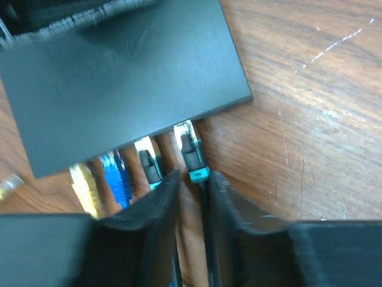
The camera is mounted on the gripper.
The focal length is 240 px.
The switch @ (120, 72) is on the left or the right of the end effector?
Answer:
Left
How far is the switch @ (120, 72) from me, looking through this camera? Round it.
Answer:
Roughly 13 centimetres
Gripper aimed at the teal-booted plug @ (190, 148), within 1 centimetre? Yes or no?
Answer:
No
